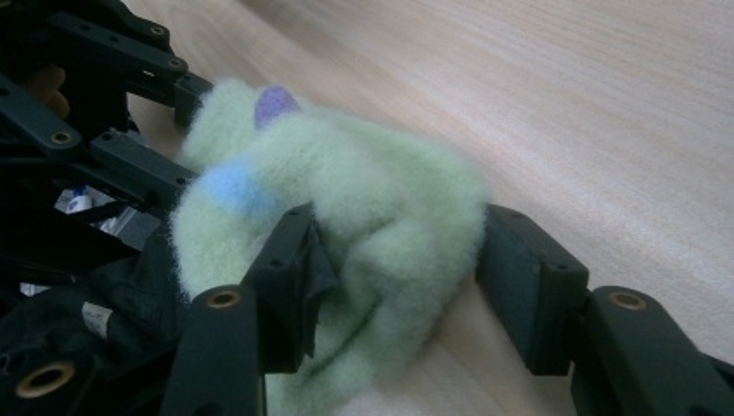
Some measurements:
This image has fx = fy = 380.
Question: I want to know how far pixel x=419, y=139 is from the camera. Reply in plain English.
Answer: About 126 millimeters from the camera.

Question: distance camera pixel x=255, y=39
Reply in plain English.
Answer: It's 205 millimeters away.

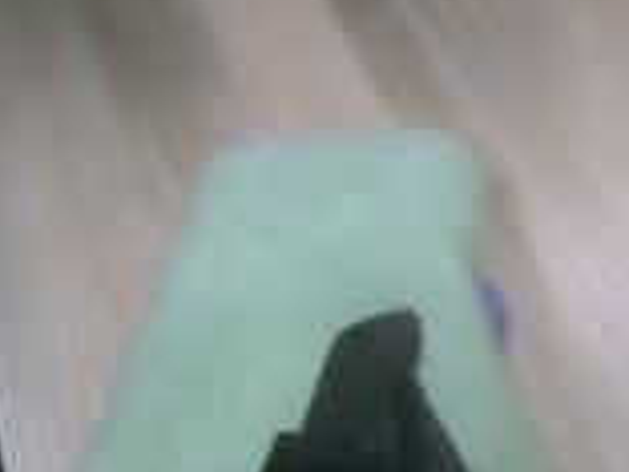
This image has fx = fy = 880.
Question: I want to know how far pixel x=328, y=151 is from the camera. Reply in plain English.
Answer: About 180 millimeters from the camera.

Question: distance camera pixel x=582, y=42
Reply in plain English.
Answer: It's 188 millimeters away.

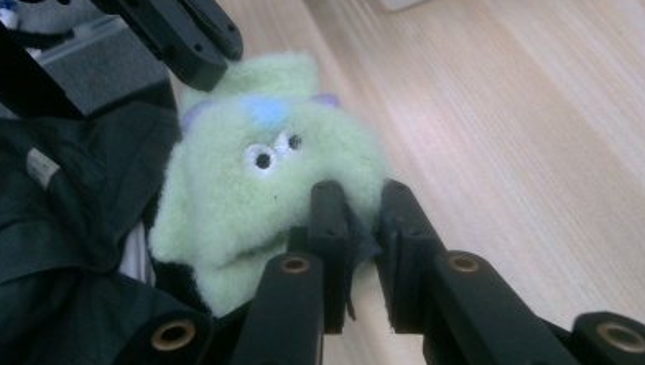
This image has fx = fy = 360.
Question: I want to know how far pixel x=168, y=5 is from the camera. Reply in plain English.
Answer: About 129 millimeters from the camera.

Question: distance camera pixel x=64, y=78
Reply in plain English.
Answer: It's 1145 millimeters away.

